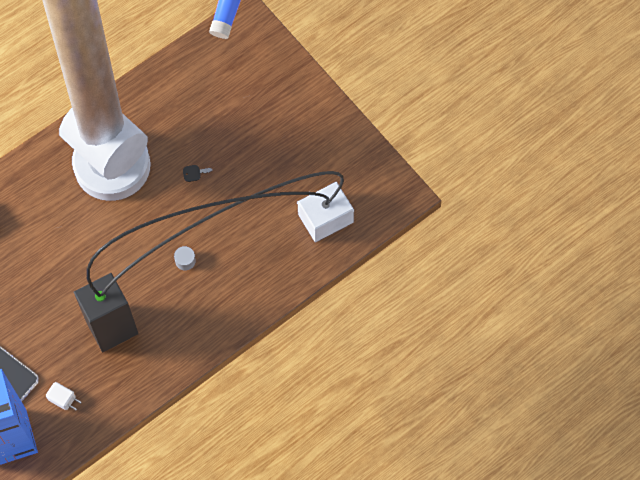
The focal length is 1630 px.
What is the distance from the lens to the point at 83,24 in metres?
2.187

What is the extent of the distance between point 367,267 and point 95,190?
1.047m

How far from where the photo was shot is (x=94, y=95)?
2.357 m

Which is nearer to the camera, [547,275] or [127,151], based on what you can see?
[127,151]

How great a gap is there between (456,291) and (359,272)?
0.213m

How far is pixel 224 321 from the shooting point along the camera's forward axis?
2.545 metres

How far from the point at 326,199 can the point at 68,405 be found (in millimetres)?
508

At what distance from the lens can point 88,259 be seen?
2589 millimetres

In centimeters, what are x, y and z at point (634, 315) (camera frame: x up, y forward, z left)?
(-16.2, 347.9, -67.3)

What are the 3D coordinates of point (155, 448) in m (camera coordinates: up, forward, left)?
(-0.433, 3.377, 0.342)

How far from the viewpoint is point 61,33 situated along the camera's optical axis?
2203mm

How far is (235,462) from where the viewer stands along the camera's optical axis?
3.363 meters

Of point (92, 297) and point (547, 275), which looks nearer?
point (92, 297)

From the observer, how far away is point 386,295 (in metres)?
3.503

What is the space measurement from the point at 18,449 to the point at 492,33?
1.762m

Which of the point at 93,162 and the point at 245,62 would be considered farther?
the point at 245,62

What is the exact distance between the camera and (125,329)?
2493mm
